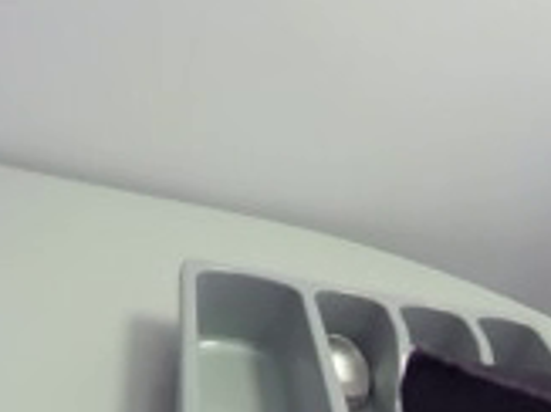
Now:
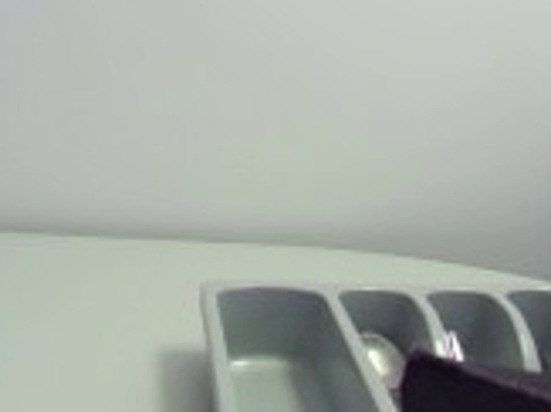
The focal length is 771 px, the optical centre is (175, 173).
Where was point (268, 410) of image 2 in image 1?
[229, 398]
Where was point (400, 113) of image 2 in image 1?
[405, 108]
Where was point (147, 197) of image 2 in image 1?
[140, 151]
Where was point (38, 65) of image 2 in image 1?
[52, 5]
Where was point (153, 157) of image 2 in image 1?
[153, 112]
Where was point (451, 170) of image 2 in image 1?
[445, 173]
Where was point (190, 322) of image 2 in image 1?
[166, 294]
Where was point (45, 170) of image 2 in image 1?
[43, 109]
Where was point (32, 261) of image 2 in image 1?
[17, 201]
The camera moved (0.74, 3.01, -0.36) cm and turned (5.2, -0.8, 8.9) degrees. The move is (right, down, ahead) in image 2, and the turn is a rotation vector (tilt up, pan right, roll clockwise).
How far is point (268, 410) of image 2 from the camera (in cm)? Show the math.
In image 1: (229, 398)
Lens distortion: too large to triangulate
Depth by eye ≈ 46.6 cm
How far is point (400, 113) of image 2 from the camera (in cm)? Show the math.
In image 1: (405, 108)
Lens distortion: too large to triangulate
Depth by eye ≈ 80.3 cm
